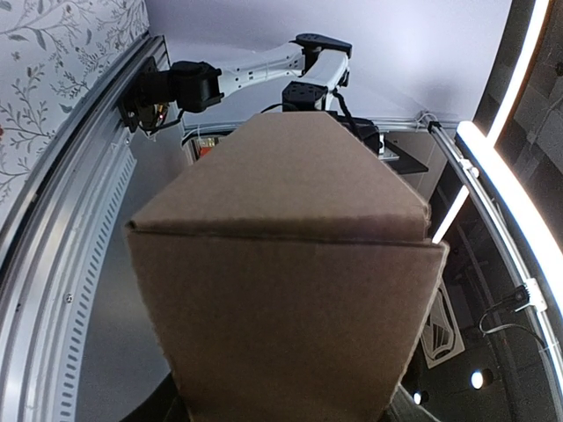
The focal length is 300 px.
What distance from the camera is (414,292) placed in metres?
0.05

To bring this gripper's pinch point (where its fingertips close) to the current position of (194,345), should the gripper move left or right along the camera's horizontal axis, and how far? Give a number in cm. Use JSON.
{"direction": "left", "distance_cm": 1.8}

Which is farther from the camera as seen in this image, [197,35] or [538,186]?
[538,186]

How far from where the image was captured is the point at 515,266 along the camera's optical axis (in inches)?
18.21

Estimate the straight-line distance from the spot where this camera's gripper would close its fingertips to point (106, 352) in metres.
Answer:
0.36

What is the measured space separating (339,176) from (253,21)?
0.68 meters

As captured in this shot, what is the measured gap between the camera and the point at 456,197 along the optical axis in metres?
2.67

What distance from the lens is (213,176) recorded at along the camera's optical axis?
0.07m

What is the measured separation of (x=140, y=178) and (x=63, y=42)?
0.943ft

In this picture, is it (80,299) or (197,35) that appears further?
(197,35)

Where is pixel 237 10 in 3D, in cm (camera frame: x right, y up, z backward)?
(-9.4, 44.4, -57.9)

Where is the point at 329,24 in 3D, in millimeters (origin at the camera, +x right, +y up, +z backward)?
(120, 432, -615)

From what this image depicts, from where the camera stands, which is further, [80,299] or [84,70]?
[84,70]

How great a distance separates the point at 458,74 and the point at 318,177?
91.0 cm

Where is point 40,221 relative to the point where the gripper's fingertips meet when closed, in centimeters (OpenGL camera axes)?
(-24.3, 3.7, -14.8)

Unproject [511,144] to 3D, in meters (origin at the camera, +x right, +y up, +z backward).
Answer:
(2.047, 0.544, -2.054)

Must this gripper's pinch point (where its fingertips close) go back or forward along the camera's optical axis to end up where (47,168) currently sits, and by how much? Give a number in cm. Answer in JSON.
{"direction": "forward", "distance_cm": 16.1}

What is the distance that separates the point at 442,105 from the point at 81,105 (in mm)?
912

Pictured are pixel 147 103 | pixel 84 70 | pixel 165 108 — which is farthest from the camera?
pixel 165 108

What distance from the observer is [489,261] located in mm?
2343

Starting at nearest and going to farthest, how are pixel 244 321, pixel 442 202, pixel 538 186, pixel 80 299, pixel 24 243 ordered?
1. pixel 244 321
2. pixel 24 243
3. pixel 80 299
4. pixel 538 186
5. pixel 442 202

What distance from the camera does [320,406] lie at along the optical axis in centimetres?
6.4

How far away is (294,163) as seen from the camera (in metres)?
0.08

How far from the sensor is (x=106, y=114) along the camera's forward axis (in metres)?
0.38

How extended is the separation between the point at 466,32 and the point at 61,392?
1074 mm

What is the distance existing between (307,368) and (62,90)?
37.8 cm

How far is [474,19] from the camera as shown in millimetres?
582
